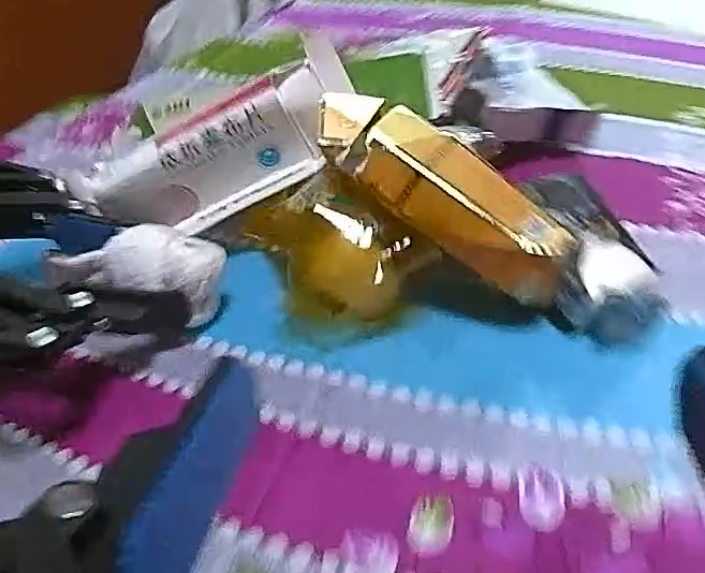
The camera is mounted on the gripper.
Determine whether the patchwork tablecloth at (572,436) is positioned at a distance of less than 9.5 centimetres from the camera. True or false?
false
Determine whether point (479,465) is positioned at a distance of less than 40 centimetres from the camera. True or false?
true
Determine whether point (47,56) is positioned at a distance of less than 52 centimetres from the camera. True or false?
false
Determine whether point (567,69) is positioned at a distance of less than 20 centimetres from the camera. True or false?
false
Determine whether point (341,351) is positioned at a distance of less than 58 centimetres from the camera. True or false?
true
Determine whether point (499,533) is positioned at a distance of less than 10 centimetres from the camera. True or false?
false
